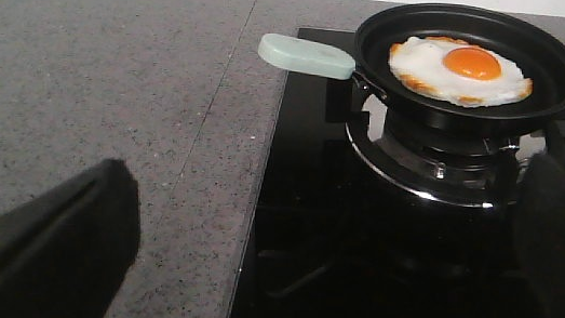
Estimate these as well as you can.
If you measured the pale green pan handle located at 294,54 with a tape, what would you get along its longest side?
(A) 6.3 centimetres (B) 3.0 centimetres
A
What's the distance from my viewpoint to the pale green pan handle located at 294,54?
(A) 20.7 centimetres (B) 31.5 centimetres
B
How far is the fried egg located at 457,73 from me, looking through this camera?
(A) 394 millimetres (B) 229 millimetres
A
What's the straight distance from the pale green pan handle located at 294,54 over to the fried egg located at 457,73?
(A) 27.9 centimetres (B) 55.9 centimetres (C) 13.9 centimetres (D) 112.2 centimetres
C
